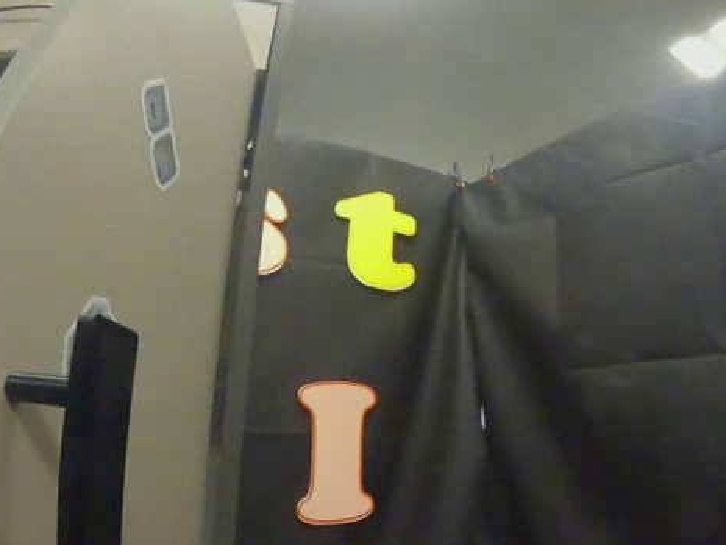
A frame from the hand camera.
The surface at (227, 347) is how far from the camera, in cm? 34.4
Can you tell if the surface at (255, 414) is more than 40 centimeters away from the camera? Yes.
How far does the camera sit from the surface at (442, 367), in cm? 106.0
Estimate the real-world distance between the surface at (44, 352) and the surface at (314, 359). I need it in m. 0.843
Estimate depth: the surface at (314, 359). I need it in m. 0.958
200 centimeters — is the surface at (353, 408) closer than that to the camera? Yes.
